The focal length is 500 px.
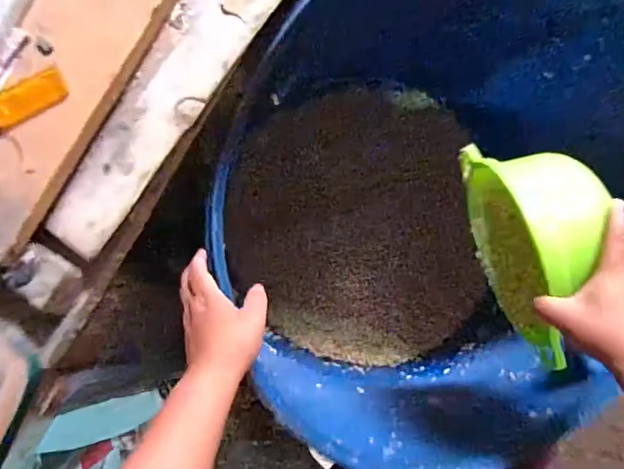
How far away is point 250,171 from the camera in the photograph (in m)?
1.03

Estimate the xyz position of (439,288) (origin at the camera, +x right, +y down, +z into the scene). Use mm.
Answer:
(271, 117, 1064)

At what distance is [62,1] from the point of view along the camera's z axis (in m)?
0.42

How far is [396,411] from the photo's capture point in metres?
0.72

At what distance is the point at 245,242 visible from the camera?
3.360ft

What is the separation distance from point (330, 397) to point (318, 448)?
8.74 inches

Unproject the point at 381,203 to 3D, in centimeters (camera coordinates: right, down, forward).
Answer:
(15.1, -6.4, 109.4)

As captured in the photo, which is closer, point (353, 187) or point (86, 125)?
point (86, 125)

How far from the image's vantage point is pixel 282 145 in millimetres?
1056

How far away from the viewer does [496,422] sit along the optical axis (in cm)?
62.3

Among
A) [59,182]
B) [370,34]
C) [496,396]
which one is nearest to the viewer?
[59,182]

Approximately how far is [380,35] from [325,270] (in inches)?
19.10

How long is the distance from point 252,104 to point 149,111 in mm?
620

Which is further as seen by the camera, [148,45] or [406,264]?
[406,264]

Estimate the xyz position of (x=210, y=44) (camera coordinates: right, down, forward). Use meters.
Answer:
(-0.084, -0.155, 0.418)

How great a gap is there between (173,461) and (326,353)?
710 millimetres

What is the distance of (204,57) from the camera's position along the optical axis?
41.7 centimetres

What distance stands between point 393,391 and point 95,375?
498mm

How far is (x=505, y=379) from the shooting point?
0.74 metres

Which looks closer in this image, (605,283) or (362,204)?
(605,283)

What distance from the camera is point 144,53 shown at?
1.388ft

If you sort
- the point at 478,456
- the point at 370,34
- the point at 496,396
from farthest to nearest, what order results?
the point at 370,34 → the point at 496,396 → the point at 478,456

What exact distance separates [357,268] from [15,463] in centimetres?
76.2
